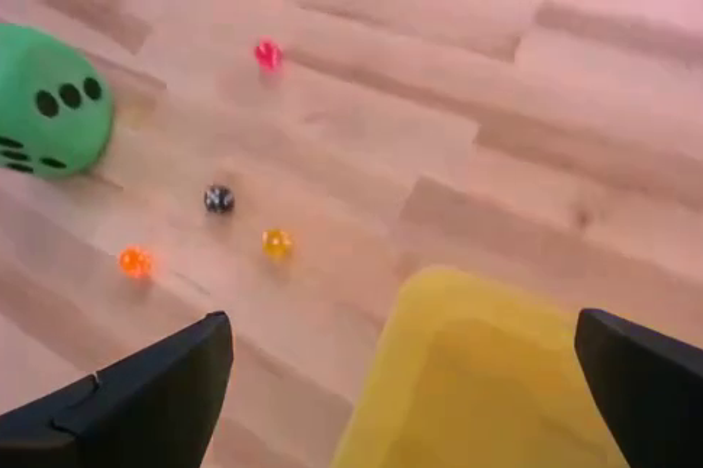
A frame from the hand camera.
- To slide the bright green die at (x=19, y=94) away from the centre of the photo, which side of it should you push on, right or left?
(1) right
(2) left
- (1) right
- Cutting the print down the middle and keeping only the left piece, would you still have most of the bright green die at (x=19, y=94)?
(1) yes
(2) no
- (1) yes
